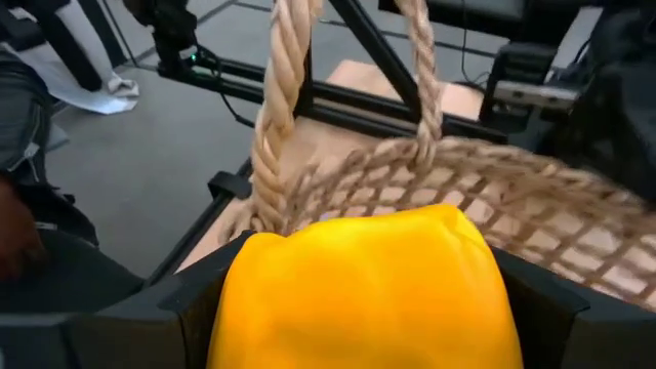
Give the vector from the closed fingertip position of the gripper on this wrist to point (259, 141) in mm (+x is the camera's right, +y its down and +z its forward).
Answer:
(-33, -34, 3)

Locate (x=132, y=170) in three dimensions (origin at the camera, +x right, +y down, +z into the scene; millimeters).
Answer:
(-884, -81, 1508)

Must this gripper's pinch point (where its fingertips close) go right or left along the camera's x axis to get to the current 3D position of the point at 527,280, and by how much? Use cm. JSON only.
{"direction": "right", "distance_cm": 3.3}

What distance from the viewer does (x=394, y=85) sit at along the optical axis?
41.8 centimetres

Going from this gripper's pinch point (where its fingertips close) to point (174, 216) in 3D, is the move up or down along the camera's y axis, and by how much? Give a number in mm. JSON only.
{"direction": "down", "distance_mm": 97}

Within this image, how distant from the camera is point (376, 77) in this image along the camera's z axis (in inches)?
22.38

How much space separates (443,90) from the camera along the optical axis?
558 mm

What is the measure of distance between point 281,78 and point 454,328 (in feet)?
0.25

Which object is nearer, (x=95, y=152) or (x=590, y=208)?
(x=590, y=208)

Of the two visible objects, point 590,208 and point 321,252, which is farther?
point 590,208

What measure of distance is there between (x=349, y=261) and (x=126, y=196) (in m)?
1.59

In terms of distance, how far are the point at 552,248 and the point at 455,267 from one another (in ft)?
0.70

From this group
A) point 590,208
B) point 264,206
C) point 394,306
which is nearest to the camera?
point 394,306

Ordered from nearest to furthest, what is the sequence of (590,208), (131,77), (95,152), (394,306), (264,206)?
1. (394,306)
2. (264,206)
3. (590,208)
4. (95,152)
5. (131,77)

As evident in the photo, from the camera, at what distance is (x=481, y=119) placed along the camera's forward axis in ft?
0.82

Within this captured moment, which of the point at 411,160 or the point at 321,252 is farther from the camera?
the point at 411,160

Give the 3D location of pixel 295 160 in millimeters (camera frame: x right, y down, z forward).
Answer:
(-41, -38, 452)

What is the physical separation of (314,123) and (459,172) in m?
0.31

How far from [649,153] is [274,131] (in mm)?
178

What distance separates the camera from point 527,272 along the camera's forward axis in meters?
0.07

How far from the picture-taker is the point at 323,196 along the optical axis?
0.22 metres

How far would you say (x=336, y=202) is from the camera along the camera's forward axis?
23.5 cm

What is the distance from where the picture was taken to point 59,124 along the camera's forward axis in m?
1.72

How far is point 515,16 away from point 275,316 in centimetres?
73.1

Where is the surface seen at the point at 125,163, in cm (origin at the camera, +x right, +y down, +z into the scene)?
(-93.5, -11.6, 153.6)

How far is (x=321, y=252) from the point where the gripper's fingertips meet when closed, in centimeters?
3.9

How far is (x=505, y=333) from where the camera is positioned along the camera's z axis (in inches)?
2.66
